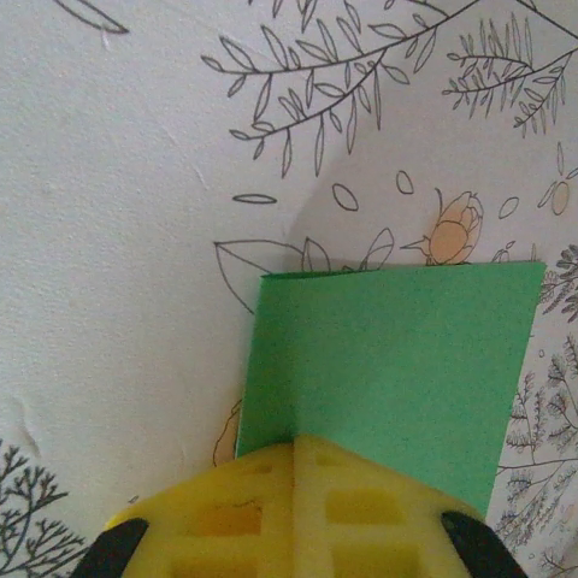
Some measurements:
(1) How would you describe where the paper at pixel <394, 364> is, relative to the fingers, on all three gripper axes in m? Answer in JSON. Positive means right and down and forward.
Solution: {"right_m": 0.02, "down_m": -0.01, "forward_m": 0.02}
